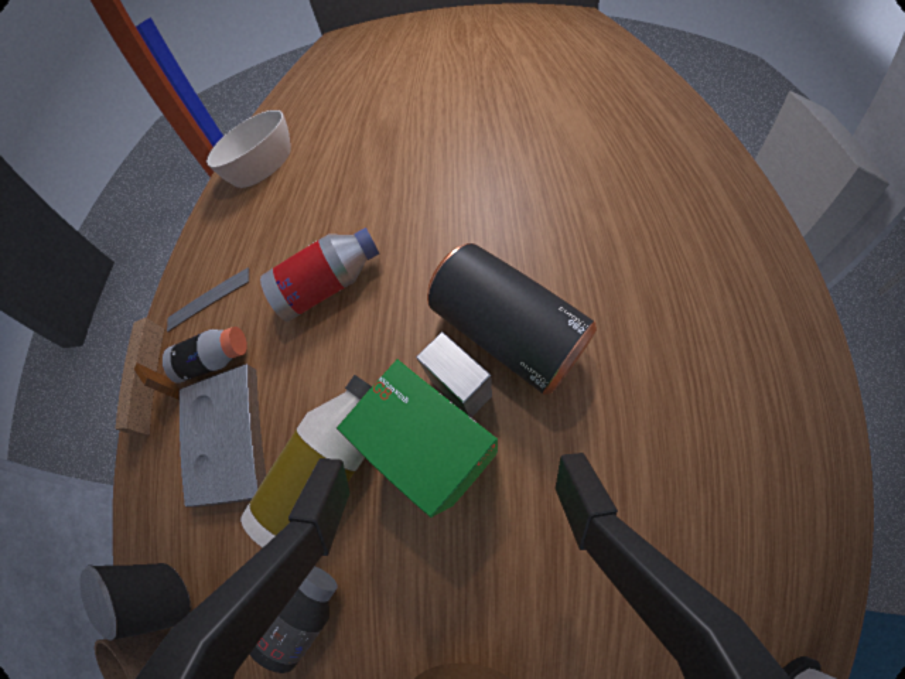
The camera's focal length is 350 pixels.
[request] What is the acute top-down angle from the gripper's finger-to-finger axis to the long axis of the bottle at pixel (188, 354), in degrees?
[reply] 13 degrees
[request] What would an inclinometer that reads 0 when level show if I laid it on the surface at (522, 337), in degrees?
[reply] 36 degrees
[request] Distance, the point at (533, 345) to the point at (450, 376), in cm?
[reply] 6 cm
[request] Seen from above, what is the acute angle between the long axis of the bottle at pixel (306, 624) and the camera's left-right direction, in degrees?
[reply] 59 degrees
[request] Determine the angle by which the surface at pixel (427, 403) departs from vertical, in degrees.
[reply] 90 degrees
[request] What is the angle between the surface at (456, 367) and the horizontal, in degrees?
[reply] 0 degrees
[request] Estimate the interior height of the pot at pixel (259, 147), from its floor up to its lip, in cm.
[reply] 6 cm
